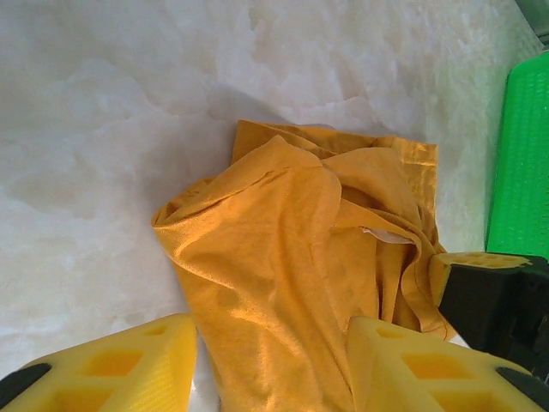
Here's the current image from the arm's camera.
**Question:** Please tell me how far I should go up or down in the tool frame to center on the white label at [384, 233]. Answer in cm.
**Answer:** down by 4.7 centimeters

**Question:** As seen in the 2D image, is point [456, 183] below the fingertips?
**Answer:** no

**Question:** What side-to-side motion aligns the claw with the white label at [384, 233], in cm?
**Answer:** right by 7.9 centimeters

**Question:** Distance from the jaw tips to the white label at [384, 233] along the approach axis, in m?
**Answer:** ~0.136 meters

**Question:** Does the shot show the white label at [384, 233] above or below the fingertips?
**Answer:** above

